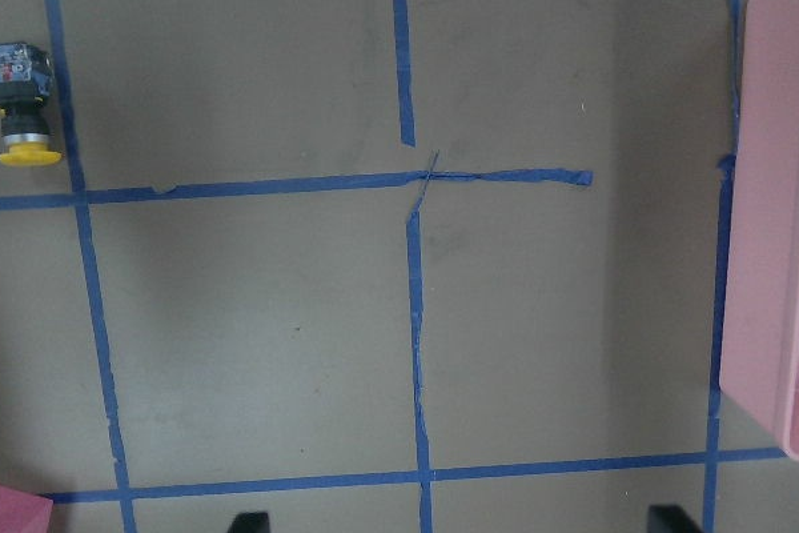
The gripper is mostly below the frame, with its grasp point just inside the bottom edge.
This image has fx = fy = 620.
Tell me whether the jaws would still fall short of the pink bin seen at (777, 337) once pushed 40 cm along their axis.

no

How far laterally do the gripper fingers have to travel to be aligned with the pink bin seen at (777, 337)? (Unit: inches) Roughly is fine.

It's 9 in to the right.

